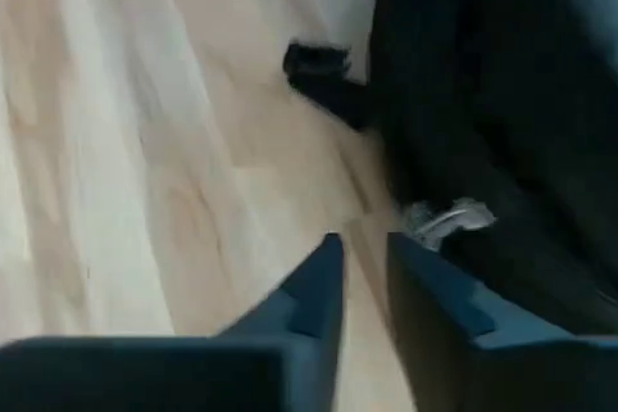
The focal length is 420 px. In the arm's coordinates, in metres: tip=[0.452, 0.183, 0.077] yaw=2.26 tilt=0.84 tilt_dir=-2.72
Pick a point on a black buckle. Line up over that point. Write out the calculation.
Black buckle: pixel (323, 72)
Where the gripper would land: (294, 305)
Gap right in the picture: about 0.012 m
Gap up in the picture: about 0.138 m
Picture right, in the arm's axes = (cos(yaw), sin(yaw)) = (cos(2.26), sin(2.26)) = (-0.636, 0.772)
Picture up, in the arm's axes = (-sin(yaw), cos(yaw)) = (-0.772, -0.636)
Move = gap right * picture right + gap up * picture up = 0.012 * (-0.636, 0.772) + 0.138 * (-0.772, -0.636) = (-0.114, -0.079) m
Target = tip + move = (0.452, 0.183) + (-0.114, -0.079) = (0.338, 0.104) m
Length of the move = sqrt((-0.114)^2 + (-0.079)^2) = 0.139 m
Lined up before moving (within 0.02 m)? 0.139 >= 0.02, so no
